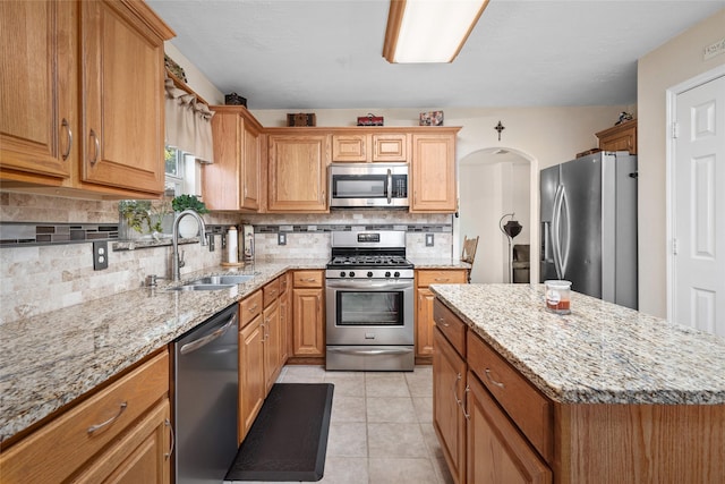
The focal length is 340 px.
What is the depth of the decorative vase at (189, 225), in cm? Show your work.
Edges: (188, 215), (188, 239)
True size ≈ 18.4 cm
Apparent size = 239 - 215 = 24 px
Depth = focal length * true size / apparent size = 340 * 18.4 / 24 = 260.7 cm
